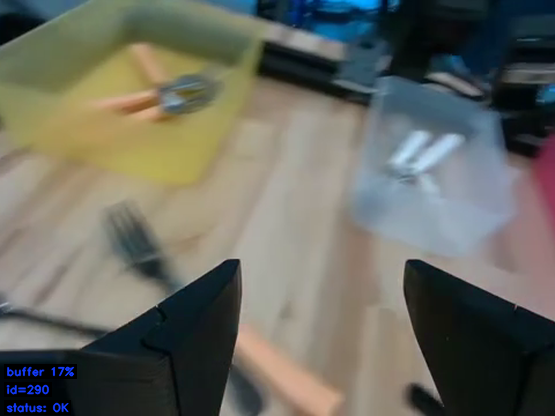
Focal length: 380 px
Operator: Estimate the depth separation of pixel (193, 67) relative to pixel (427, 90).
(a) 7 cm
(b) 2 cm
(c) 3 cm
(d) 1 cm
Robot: (a)
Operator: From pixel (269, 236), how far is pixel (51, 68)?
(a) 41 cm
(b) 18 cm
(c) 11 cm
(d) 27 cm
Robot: (d)
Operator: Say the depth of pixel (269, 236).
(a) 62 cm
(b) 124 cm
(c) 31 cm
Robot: (c)
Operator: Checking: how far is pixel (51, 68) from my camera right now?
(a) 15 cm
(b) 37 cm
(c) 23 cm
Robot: (b)
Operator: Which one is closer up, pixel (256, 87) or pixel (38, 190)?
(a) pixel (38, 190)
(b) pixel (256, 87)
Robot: (a)
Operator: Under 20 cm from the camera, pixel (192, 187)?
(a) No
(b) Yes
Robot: (a)
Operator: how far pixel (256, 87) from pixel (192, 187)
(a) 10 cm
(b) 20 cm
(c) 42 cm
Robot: (b)
